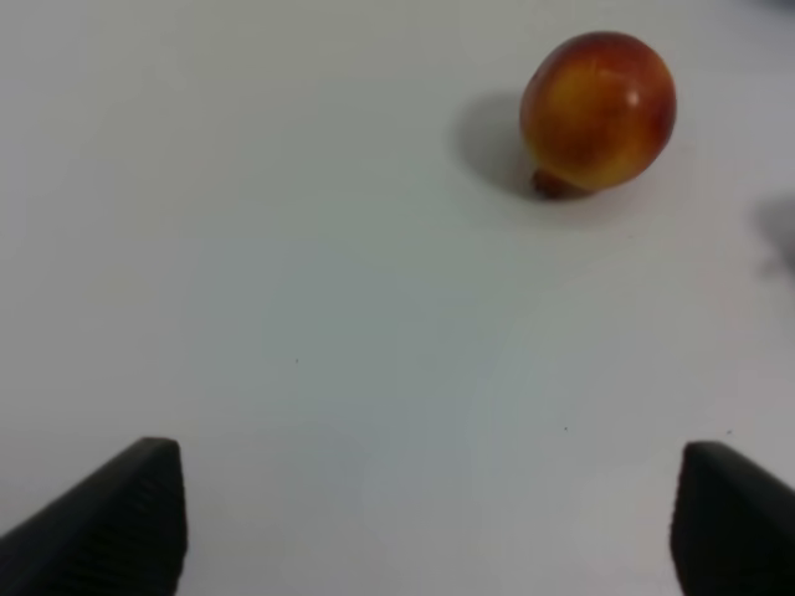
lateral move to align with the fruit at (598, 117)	9.0 centimeters to the right
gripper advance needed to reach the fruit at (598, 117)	26.4 centimeters
